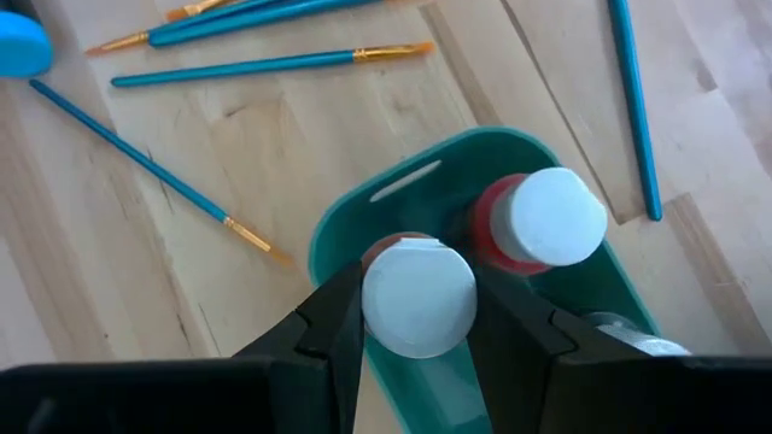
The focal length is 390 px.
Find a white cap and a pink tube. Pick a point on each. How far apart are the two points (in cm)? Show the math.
White cap: pixel (420, 299), depth ≈ 9.2 cm
Pink tube: pixel (549, 217), depth ≈ 10.4 cm
Gap in the image plane ≈ 4.0 cm
Depth gap = 10.4 − 9.2 = 1.2 cm
Straight-line distance = √(gap in the image plane² + depth gap²) = √(4.0² + 1.2²) = 4.2 cm
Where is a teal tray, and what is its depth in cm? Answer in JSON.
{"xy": [361, 206], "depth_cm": 16.0}
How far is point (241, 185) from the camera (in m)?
0.206
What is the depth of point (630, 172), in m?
0.210
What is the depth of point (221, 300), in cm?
20.0
